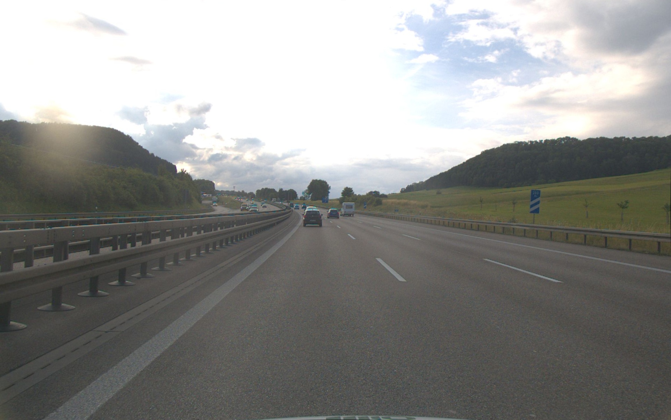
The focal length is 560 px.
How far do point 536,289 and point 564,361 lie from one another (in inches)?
234

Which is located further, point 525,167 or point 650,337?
point 525,167

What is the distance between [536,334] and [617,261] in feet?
41.5

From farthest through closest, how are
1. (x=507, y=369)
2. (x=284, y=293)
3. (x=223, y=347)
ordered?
(x=284, y=293)
(x=223, y=347)
(x=507, y=369)

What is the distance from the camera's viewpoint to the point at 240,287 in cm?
1159

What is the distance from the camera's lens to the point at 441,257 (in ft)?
64.2

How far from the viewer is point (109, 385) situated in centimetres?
501

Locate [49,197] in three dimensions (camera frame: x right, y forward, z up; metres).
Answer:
(-29.42, 56.89, 0.83)

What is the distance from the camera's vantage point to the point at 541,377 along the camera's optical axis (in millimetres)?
5460

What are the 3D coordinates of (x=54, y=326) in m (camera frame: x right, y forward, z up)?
(-3.78, 7.46, -1.51)

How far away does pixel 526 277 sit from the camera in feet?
45.4

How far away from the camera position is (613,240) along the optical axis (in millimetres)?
27030

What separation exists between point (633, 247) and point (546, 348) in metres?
21.9

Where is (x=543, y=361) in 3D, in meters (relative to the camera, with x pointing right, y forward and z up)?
(2.17, 6.05, -1.57)

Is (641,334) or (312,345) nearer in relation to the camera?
(312,345)

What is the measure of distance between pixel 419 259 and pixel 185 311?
1118 cm

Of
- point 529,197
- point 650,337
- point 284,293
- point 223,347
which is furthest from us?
point 529,197

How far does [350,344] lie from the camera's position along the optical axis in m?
6.72

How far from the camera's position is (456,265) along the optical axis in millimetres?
17042

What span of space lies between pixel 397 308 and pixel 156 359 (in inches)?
174

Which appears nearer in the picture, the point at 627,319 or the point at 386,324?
the point at 386,324

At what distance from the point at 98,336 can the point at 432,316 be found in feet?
15.3

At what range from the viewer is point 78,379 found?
17.2 feet
